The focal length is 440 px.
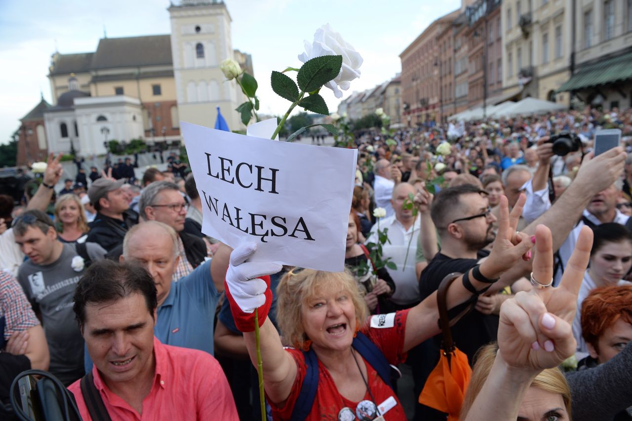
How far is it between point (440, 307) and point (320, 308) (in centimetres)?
57

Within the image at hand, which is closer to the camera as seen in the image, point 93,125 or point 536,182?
point 536,182

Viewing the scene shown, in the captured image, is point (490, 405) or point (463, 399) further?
point (463, 399)

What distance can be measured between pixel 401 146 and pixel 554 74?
842 inches

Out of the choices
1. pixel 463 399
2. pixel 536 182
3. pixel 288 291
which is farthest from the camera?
pixel 536 182

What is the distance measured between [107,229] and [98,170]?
906 inches

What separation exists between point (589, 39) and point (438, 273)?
106ft

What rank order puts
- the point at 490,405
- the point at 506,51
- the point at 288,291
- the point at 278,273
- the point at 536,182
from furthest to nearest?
1. the point at 506,51
2. the point at 536,182
3. the point at 278,273
4. the point at 288,291
5. the point at 490,405

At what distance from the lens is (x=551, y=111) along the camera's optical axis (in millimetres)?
24125

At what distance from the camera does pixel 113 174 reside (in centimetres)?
1552

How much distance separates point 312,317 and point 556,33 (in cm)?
3661

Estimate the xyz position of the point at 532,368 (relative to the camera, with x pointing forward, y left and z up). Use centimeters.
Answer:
(123, -60, -44)

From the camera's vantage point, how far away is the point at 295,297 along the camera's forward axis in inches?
88.0

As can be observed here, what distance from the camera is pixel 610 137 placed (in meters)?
2.59

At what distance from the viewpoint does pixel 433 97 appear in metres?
66.8

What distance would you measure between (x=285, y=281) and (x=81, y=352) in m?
1.95

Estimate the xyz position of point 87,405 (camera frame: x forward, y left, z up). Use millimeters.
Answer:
(1718, 890, -757)

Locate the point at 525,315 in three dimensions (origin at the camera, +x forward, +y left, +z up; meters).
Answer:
(1.17, -0.56, -0.28)

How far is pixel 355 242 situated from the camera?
12.5ft

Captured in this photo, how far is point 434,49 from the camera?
65312mm

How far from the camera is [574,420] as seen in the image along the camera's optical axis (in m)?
1.83

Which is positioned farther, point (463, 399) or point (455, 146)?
point (455, 146)

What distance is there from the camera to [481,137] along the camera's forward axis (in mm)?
14906
